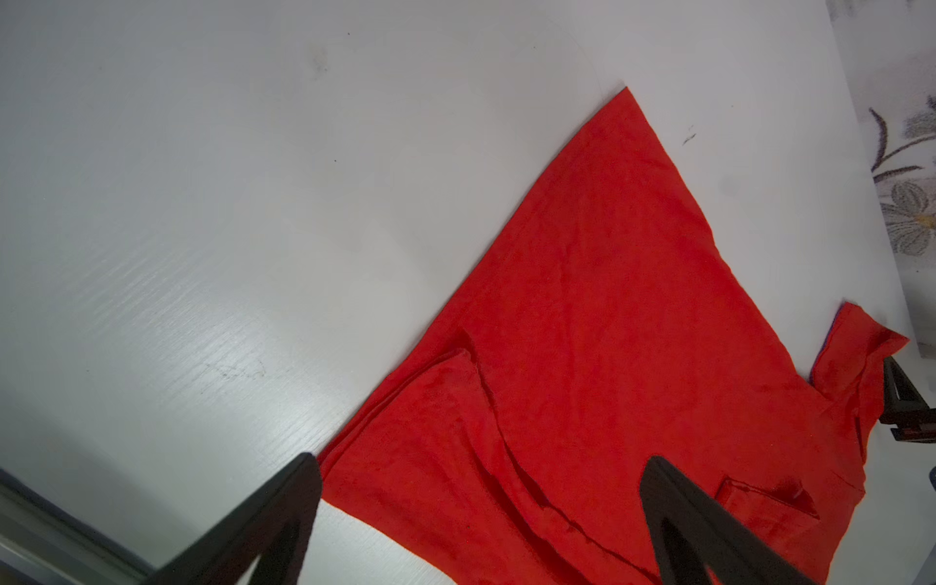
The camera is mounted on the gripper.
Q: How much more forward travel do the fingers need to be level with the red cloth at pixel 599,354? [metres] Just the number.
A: 0.166
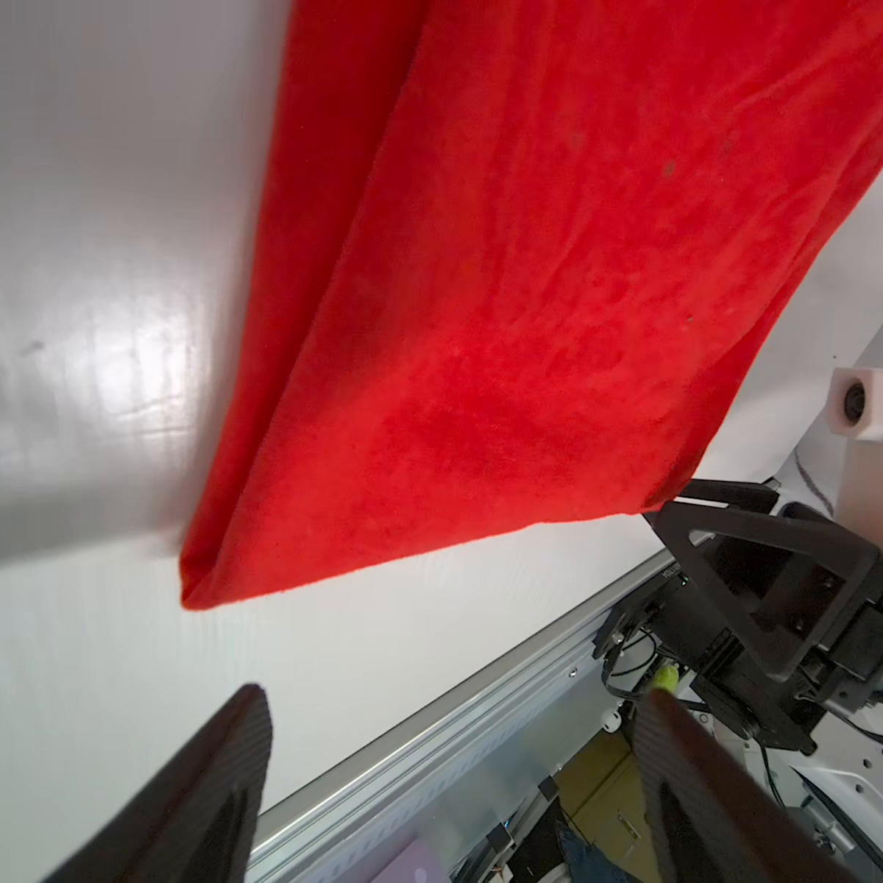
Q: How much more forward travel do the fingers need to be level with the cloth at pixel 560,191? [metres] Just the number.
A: 0.062
